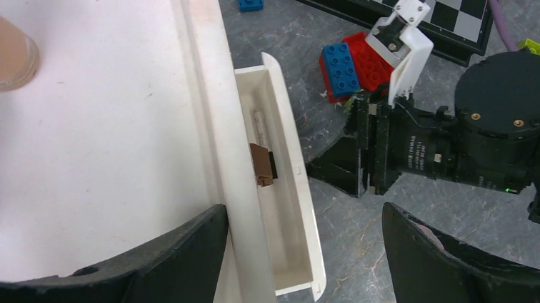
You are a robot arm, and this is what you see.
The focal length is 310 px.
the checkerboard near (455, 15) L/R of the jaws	right
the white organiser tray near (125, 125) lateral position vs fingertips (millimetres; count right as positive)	-87
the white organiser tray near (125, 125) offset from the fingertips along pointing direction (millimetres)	32
